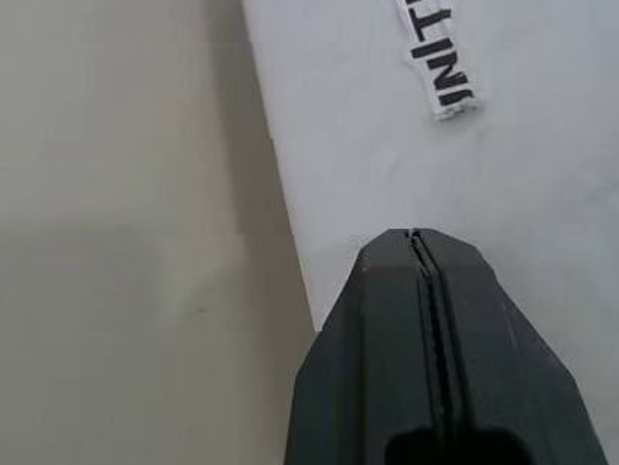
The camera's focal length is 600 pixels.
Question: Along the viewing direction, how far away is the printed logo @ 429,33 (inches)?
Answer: Maybe 4.3 inches.

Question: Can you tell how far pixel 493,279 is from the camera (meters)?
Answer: About 0.073 meters.

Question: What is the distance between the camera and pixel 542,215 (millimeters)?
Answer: 90 millimeters.

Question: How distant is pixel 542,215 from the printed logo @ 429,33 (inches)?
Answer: The distance is about 1.7 inches.

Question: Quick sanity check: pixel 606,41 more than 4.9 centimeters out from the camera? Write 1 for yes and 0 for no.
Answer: 1

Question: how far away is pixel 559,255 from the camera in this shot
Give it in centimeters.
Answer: Pixel 559,255 sits about 8.8 centimeters away.

